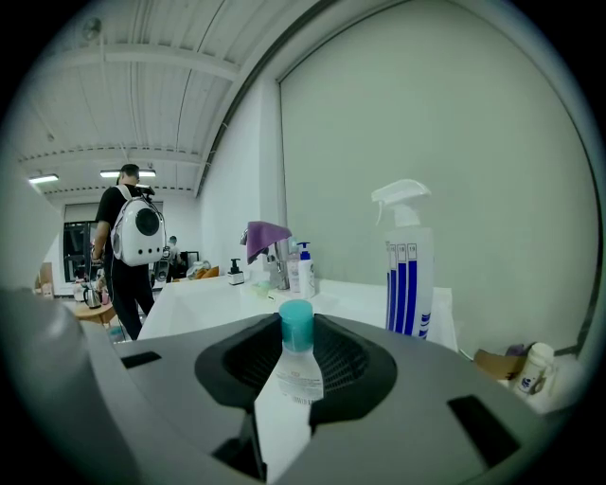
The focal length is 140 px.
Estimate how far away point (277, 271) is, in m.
0.539
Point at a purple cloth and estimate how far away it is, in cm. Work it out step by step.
Position in the image: (263, 235)
Endpoints: (251, 221), (268, 246)
Size in the image = √((268 - 251)² + (246 - 221)²) = 30 px
True size ≈ 10.8 cm
Distance = focal length · true size / size in the image = 140 · 10.8 / 30 = 50.4 cm
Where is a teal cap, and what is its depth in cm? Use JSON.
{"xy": [295, 312], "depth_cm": 10.3}
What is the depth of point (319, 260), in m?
0.732
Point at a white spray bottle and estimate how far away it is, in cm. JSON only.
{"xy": [409, 244], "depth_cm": 13.7}
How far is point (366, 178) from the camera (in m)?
0.529
